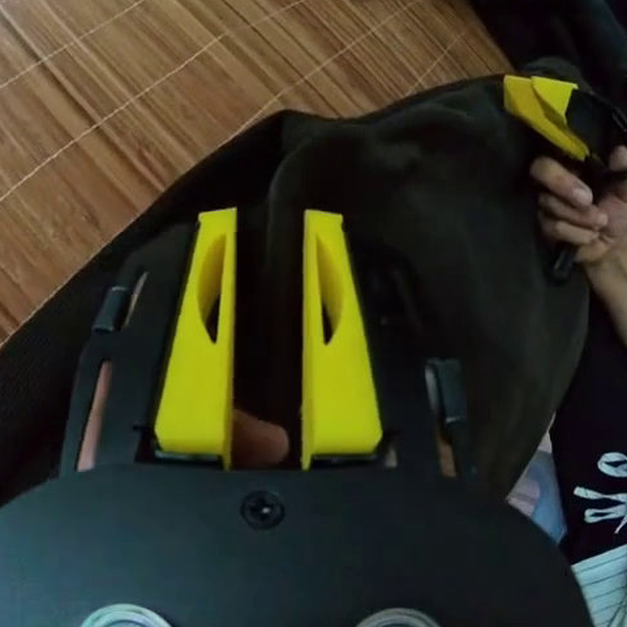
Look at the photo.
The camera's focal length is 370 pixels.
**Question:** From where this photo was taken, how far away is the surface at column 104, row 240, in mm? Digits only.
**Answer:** 167

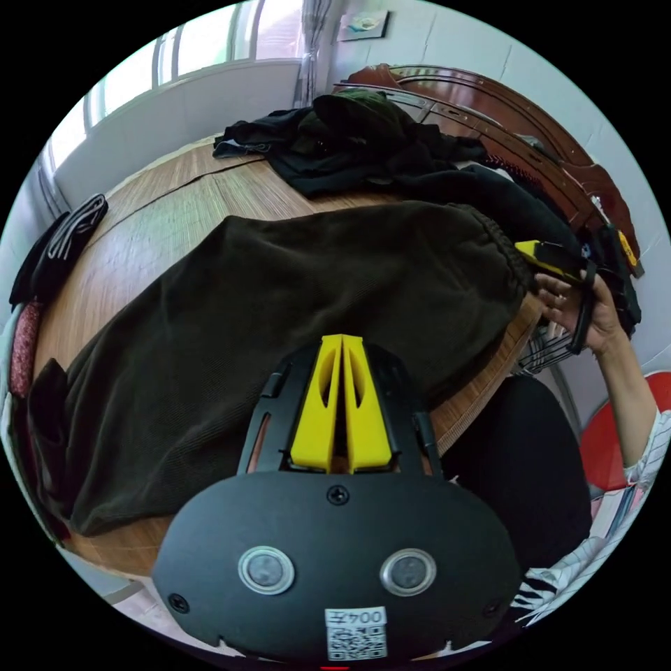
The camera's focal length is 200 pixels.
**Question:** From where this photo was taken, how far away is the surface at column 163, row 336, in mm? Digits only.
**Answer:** 174

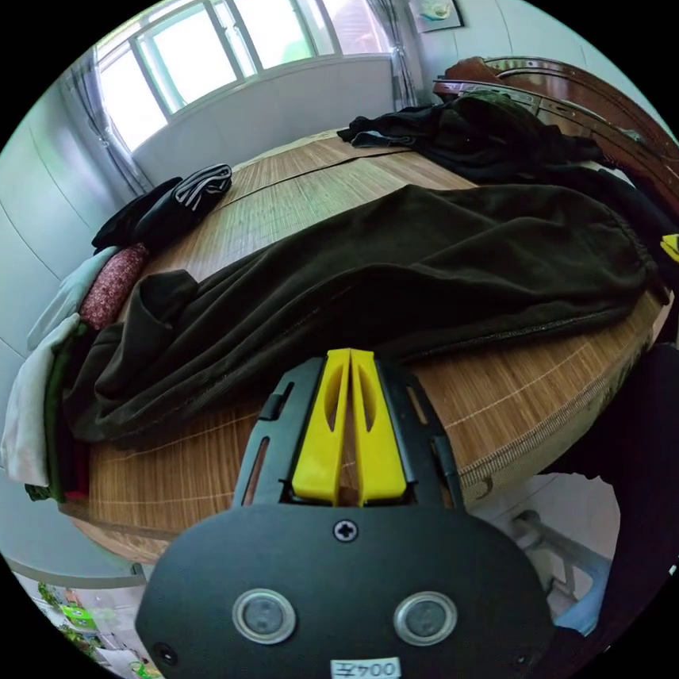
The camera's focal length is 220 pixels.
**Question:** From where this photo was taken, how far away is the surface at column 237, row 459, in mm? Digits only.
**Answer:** 185

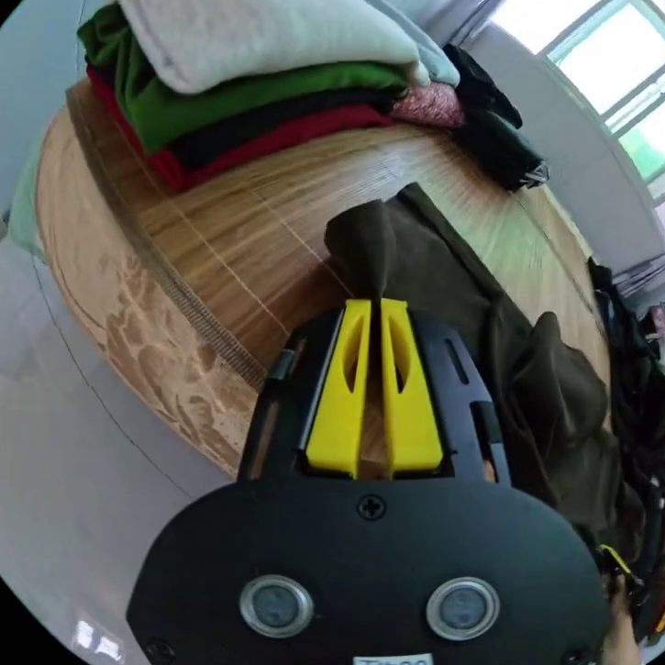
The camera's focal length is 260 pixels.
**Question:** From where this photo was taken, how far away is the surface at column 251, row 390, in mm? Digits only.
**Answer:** 195

